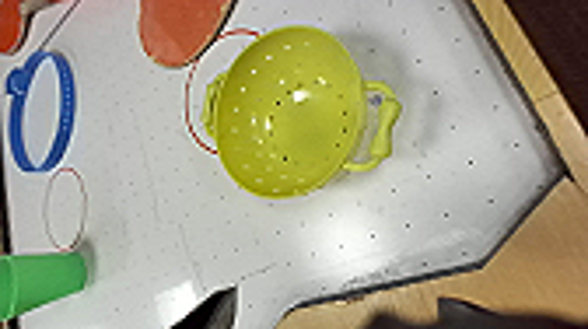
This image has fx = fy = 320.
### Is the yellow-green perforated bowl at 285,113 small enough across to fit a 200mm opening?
yes

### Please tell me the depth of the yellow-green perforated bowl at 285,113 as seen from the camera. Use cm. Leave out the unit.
26.6

